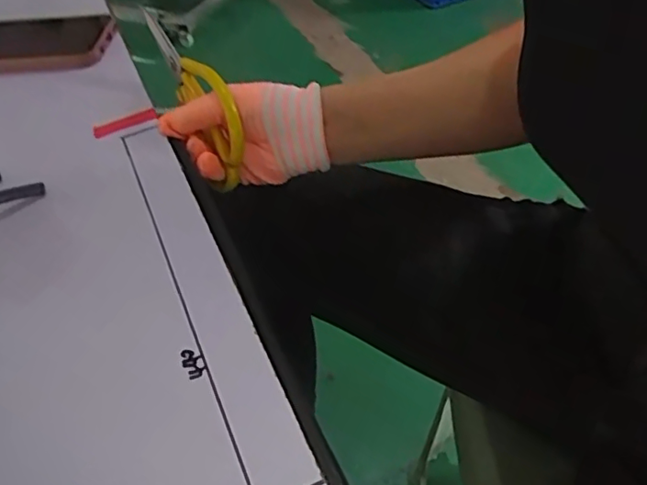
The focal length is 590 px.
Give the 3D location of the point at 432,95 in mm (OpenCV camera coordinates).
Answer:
(80, -108, 435)

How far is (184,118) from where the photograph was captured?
1.434 feet

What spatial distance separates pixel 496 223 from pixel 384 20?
1.525 metres

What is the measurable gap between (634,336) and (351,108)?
242mm

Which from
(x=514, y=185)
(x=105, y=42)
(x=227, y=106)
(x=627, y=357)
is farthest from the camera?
(x=514, y=185)

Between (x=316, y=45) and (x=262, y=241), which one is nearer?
(x=262, y=241)

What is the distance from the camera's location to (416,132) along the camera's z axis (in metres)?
0.431

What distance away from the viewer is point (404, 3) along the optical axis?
1895mm

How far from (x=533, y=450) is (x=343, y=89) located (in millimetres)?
300

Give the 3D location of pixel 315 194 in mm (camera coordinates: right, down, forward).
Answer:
(-7, -39, 486)

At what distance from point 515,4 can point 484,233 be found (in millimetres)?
1632

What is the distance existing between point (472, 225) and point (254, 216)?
0.177 meters

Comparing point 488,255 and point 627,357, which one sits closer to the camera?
point 627,357

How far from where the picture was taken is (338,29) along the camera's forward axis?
6.343ft

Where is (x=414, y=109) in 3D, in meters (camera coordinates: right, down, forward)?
(0.067, -0.097, 0.435)

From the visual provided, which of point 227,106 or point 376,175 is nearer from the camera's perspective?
point 227,106

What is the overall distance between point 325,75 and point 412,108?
5.238 feet

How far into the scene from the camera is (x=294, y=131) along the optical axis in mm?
422

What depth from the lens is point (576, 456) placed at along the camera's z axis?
397mm

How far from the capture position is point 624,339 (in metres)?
0.373

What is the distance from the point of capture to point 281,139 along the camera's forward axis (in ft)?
1.392

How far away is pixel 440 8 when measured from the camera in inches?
74.45

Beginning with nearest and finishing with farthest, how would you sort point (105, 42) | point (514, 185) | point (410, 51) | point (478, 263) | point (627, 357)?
point (627, 357) < point (478, 263) < point (105, 42) < point (514, 185) < point (410, 51)
